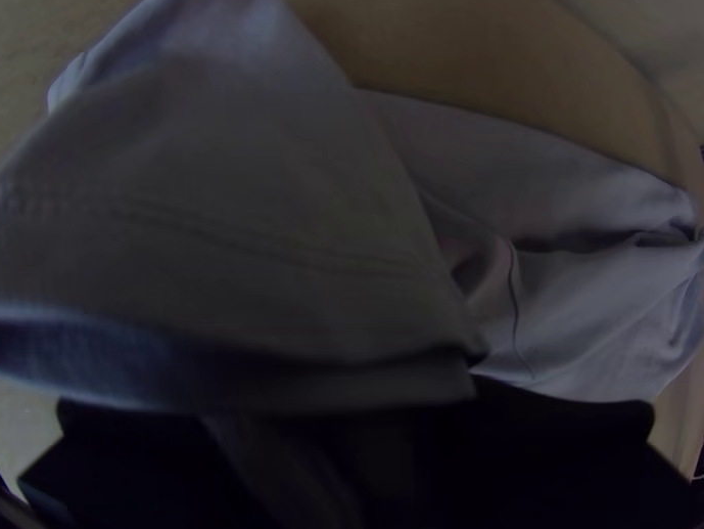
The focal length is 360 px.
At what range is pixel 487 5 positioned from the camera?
0.182 meters

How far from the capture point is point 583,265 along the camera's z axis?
0.499 feet

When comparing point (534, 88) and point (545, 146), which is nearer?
point (545, 146)

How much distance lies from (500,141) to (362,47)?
7.5 centimetres

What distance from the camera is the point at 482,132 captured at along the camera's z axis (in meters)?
0.150

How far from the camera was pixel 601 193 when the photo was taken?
0.508ft

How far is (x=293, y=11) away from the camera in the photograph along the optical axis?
0.397ft

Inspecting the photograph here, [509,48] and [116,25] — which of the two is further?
[509,48]

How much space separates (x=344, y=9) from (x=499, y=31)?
0.118 meters

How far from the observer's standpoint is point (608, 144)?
8.64 inches

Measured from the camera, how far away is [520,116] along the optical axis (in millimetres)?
170

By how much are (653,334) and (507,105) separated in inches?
6.92

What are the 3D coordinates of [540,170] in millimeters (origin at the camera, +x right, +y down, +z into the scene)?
(88, -45, 146)

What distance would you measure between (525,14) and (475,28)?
88 millimetres

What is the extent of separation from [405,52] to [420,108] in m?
0.031

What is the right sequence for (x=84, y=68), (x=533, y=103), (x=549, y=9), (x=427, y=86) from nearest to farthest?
(x=84, y=68)
(x=427, y=86)
(x=533, y=103)
(x=549, y=9)

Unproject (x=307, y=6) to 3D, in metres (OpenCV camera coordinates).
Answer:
(-0.020, -0.113, 0.123)

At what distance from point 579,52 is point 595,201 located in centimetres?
19.3

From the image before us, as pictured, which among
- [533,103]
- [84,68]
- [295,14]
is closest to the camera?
[84,68]

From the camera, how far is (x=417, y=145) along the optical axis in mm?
139

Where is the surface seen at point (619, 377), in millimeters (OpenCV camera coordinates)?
(166, 70, 165)

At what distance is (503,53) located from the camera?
0.579 feet
